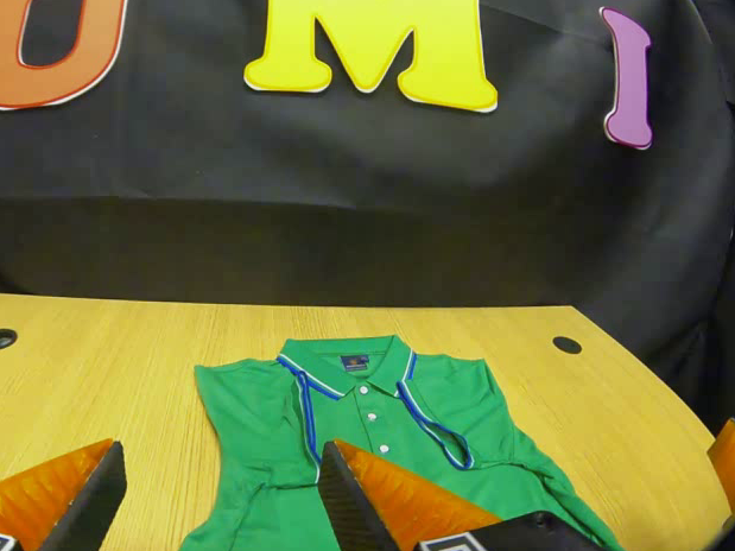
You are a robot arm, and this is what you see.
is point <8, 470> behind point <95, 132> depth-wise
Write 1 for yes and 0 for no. 0
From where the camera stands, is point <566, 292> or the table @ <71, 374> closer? The table @ <71, 374>
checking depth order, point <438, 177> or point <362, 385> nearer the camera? Point <362, 385>
